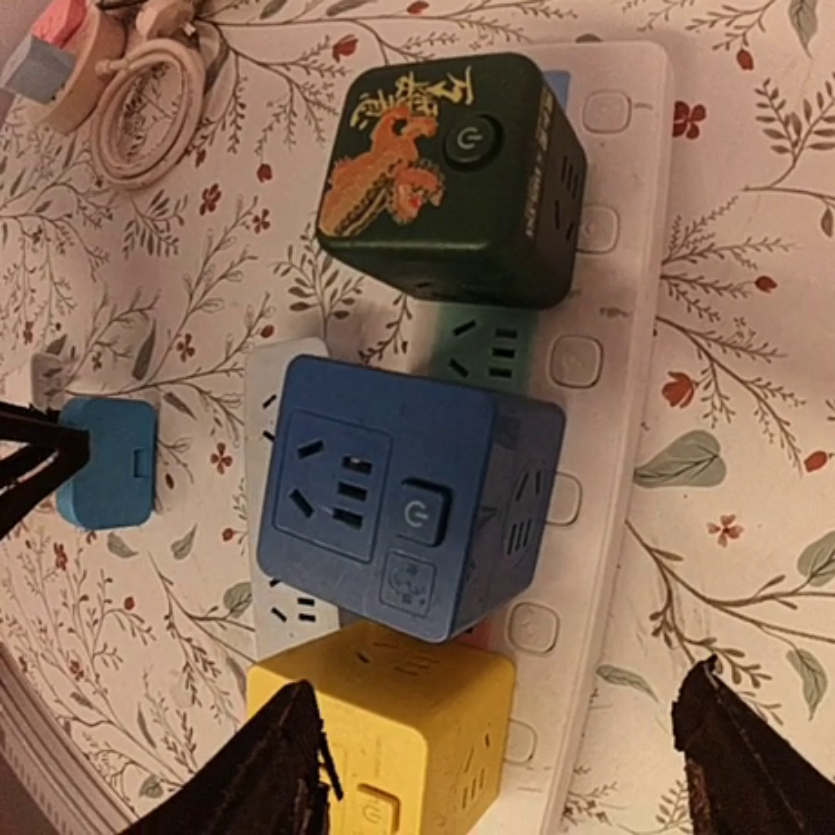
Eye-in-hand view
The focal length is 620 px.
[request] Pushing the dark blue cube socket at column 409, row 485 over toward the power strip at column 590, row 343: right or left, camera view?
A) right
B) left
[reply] A
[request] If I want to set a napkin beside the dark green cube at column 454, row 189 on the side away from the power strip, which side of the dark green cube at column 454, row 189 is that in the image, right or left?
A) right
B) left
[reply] B
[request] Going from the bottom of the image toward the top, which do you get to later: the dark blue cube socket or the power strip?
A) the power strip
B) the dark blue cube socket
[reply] A
